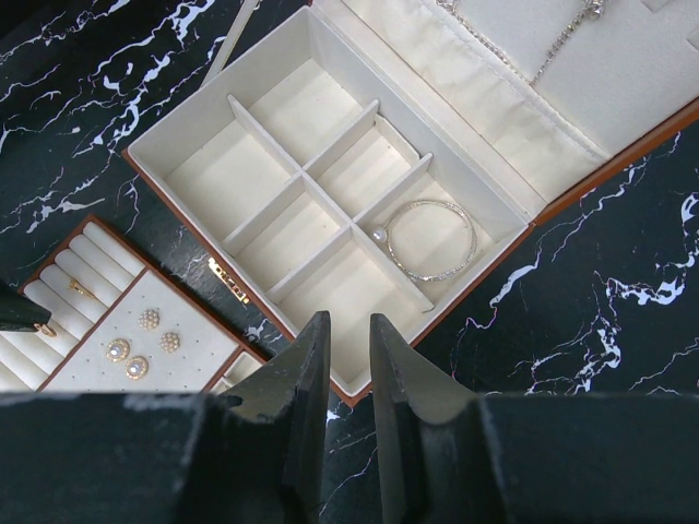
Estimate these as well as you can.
Which side of the gripper, left or right, faces toward the marble at [585, 310] in the camera image?
a. right
b. left
a
If the items were listed from top to bottom as they appear in the image, would the box lid at [625, 73] come after the marble at [585, 310]?
a. no
b. yes
a
Would the marble at [585, 310] need a longer hook than the box lid at [625, 73] to pull it in to the camera?
a. no
b. yes
b
A time-of-flight sensor at the camera times light round trips. Which gives the shorter round trip: the marble at [585, 310] or the box lid at [625, 73]?
a. the marble
b. the box lid
b
Which side edge of the frame is the marble at [585, 310] farthest from: left or right?
a. left
b. right
a
